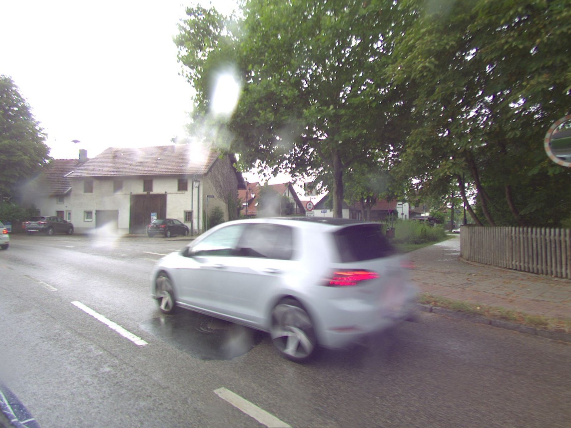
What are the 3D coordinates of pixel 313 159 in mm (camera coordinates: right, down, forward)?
(1250, -2417, 16160)

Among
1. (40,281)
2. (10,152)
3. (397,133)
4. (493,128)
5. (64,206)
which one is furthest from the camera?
(64,206)

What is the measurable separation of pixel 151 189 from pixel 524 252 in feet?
98.4

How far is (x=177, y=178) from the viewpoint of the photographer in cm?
3165

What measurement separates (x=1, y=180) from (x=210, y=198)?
17.5 meters

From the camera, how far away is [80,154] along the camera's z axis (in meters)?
38.5

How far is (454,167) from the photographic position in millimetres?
8062

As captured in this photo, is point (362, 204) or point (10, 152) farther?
point (362, 204)

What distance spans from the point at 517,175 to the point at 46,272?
1304 centimetres

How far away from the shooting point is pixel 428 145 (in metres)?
8.52

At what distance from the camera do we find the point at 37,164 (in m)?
31.6

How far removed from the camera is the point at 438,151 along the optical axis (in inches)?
345

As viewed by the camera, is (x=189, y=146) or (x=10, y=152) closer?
(x=10, y=152)

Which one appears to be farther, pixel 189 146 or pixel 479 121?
pixel 189 146

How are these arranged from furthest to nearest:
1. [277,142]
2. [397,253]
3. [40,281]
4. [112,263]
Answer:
1. [277,142]
2. [112,263]
3. [40,281]
4. [397,253]

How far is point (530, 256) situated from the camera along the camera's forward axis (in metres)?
8.47

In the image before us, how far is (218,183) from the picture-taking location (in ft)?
115

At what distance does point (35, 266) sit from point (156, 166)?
22.9m

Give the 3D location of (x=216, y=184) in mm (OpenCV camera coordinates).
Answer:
(-6693, -2805, 34375)

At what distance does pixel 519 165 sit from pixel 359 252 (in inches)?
324

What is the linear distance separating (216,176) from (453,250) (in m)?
32.6

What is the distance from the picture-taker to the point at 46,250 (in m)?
16.9

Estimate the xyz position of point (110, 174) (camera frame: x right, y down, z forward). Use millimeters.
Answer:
(-16048, -3489, 32367)
